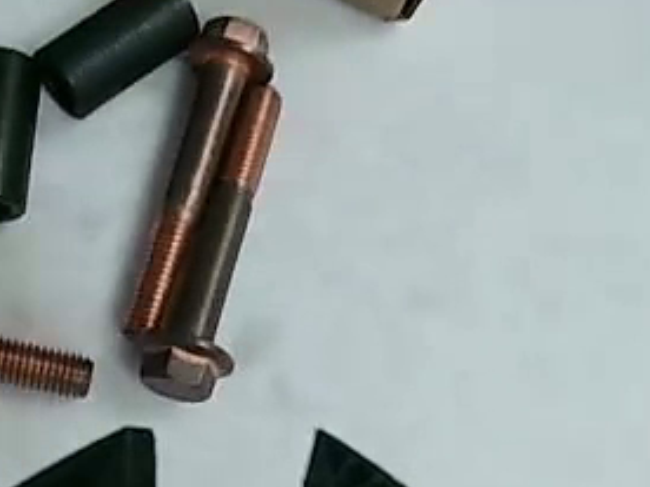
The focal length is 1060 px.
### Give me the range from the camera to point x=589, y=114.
approx. 0.261 m

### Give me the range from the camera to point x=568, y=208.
approx. 0.251 m

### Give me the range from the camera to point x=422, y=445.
approx. 0.225 m

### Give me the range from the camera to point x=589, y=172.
approx. 0.256 m

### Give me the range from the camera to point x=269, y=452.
approx. 0.217 m

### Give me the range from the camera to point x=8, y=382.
approx. 0.204 m

